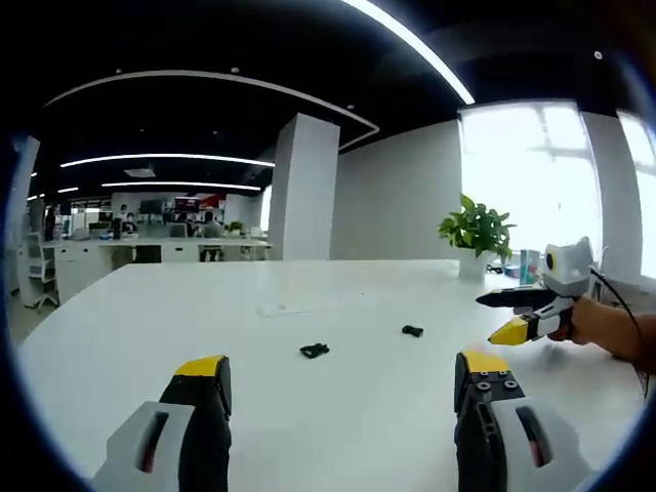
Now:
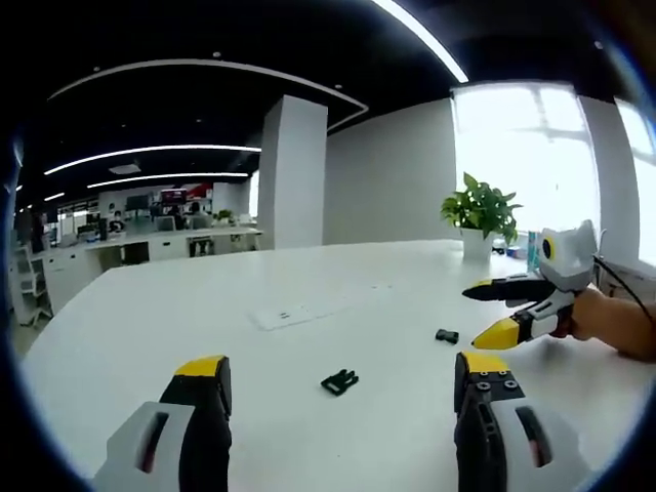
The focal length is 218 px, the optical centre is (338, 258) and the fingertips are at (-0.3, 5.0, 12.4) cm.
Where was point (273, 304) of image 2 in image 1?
[277, 307]
